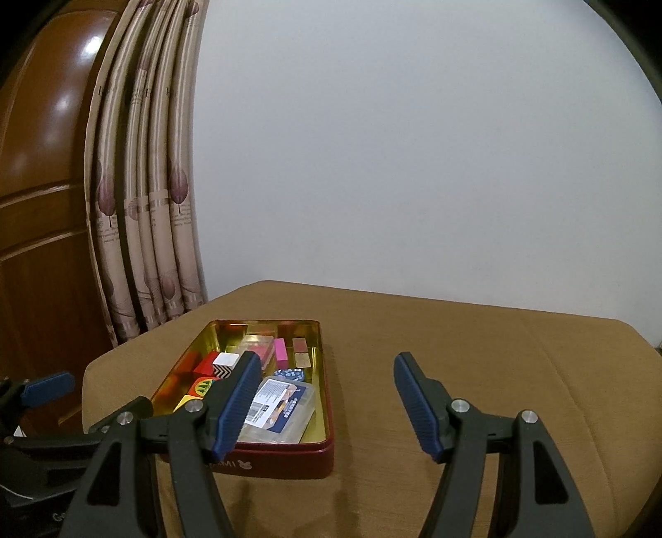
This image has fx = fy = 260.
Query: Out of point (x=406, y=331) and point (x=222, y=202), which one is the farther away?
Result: point (x=222, y=202)
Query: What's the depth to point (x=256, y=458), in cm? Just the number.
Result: 16.6
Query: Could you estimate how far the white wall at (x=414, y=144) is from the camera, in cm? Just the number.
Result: 51.8
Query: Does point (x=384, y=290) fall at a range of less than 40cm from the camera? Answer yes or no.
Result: No.
